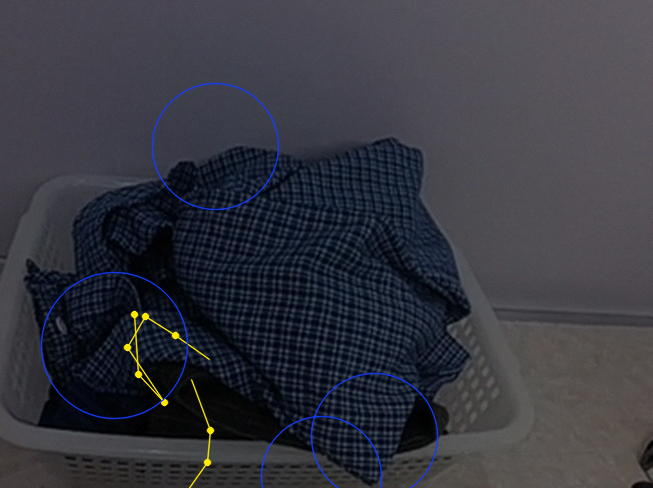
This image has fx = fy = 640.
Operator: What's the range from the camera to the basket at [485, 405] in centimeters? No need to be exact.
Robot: About 43 cm from the camera.
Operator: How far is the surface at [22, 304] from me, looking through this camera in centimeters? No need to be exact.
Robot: About 38 cm.
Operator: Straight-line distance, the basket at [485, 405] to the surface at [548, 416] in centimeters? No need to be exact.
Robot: It comes to 15 cm.
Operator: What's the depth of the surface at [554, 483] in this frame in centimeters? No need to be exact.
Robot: Estimated at 48 cm.
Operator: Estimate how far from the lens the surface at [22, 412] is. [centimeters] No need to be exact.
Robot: 34 cm or so.
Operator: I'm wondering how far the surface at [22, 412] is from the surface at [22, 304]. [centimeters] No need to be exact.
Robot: My estimate is 7 cm.
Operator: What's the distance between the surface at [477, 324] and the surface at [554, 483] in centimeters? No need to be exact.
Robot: The distance is about 16 cm.
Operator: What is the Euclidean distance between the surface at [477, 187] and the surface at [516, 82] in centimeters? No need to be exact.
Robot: Approximately 11 cm.
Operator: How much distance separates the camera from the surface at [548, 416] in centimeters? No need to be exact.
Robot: 54 cm.
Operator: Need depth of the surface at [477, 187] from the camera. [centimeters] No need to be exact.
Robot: The surface at [477, 187] sits about 57 cm away.
